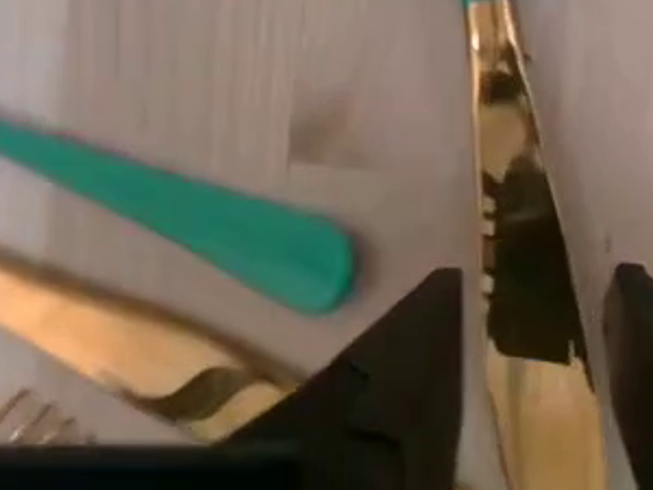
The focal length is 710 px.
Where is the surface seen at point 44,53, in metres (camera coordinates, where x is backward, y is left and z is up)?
(-0.147, 0.054, 0.038)

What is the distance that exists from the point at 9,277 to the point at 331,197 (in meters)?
0.07

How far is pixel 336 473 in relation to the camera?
0.153 ft

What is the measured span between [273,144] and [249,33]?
0.02m

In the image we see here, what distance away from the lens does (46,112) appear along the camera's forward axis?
149 millimetres

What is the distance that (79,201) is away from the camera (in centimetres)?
14.9

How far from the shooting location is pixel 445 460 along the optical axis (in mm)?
85

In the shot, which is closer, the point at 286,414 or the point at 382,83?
the point at 286,414

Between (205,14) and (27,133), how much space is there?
0.04 meters

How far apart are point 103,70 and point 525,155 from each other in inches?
3.27

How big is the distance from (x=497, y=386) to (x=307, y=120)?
0.06 metres

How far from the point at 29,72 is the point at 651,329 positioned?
126mm

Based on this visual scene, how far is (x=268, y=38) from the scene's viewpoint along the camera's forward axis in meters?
0.13

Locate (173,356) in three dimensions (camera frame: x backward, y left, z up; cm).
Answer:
(-14.5, 2.8, -2.1)

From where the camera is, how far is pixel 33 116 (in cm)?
15.0

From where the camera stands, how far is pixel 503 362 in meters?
0.12

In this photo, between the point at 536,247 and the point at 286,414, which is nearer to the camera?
the point at 286,414

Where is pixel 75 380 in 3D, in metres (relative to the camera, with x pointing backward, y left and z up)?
(-0.155, 0.049, -0.027)

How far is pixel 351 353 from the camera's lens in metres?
0.08

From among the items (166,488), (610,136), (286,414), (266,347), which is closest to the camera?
(166,488)

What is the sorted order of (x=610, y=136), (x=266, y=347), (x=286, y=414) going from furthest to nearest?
(x=266, y=347)
(x=610, y=136)
(x=286, y=414)

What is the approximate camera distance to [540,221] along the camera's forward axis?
11.9 centimetres
